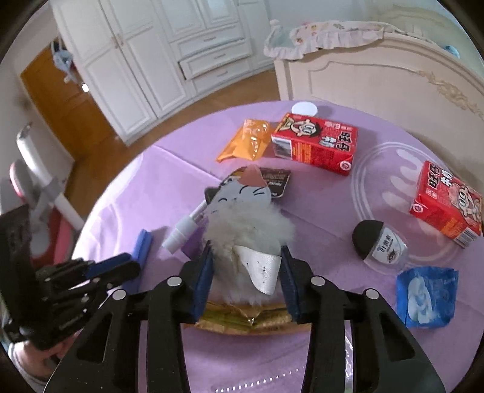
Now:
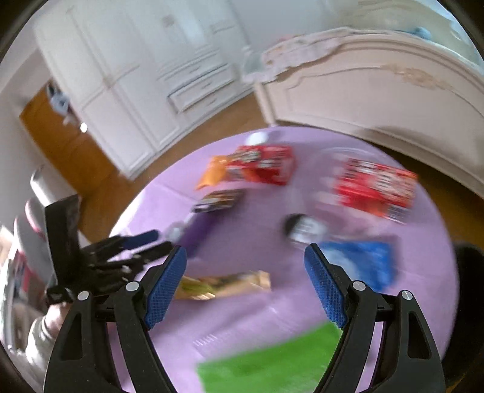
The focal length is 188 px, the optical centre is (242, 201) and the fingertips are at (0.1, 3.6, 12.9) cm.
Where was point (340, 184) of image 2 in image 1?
[419, 191]
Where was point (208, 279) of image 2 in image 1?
[241, 309]
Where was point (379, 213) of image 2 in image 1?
[451, 235]
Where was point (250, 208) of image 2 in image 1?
[302, 200]
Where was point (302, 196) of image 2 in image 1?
[369, 195]
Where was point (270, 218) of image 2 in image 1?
[333, 220]
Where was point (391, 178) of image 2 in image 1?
[466, 197]
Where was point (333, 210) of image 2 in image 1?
[407, 222]
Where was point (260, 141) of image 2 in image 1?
[311, 112]
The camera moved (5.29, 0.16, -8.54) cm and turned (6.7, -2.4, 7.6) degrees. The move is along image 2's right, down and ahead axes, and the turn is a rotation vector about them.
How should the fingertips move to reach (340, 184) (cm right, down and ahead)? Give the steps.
Same point in image 1: (419, 191)
Lens distortion: too large to triangulate
Depth by eye ≈ 18.4 cm
Right of the camera ≈ 10.6 cm
Down from the camera ≈ -1.9 cm
Offset = (right, down, depth) − fingertips = (10.6, -1.9, 18.4) − (0.1, 3.6, 12.9) = (10.5, -5.5, 5.5) cm
Between the fingers? no
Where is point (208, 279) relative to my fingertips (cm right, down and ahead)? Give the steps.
Same point in image 1: (241, 309)
Lens distortion: large, but it has little effect on this depth
Without the rotation = (241, 309) rotated by (-6.7, 2.4, -7.6) degrees = (266, 339)
Disparity in y = 339 − 279 = 60 px
Pixels from centre = 339 − 201 = 138 px
Depth = (focal length × move down − pixels from centre × move ahead) / disparity = (188 × 0.16 − 138 × (-8.54)) / 60 = (30.08 − (-1178.52)) / 60 = 1208.6 / 60 = 20.1 cm
Right of the camera ≈ -3.9 cm
Down from the camera ≈ 9.0 cm
Offset = (right, down, depth) − fingertips = (-3.9, 9.0, 20.1) − (0.1, 3.6, 12.9) = (-4.0, 5.4, 7.2) cm
Between the fingers? no
